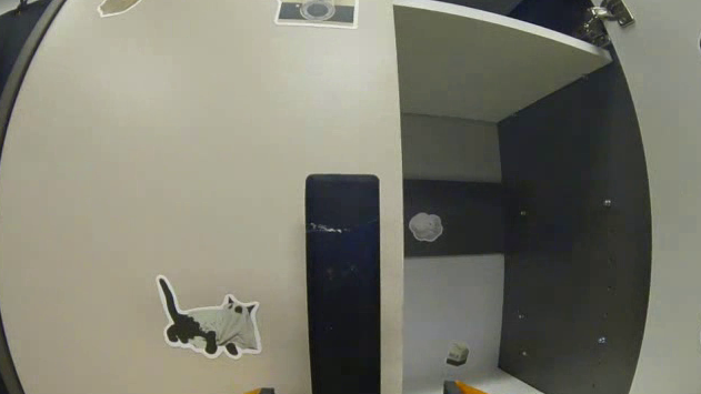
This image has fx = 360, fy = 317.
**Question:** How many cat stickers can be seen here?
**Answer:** There is one cat sticker.

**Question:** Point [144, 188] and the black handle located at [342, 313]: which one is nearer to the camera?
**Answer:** the black handle located at [342, 313]

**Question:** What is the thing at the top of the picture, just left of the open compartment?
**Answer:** It's a sticker of a camera, partly cut off by the top edge.

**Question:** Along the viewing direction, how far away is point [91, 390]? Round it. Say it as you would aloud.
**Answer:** fourteen centimetres

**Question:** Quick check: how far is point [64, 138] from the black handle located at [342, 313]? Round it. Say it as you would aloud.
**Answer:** twenty centimetres

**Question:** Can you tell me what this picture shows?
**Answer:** It shows a close view of a pale cabinet with stickers on its front and an open compartment with a dark side wall on the right.

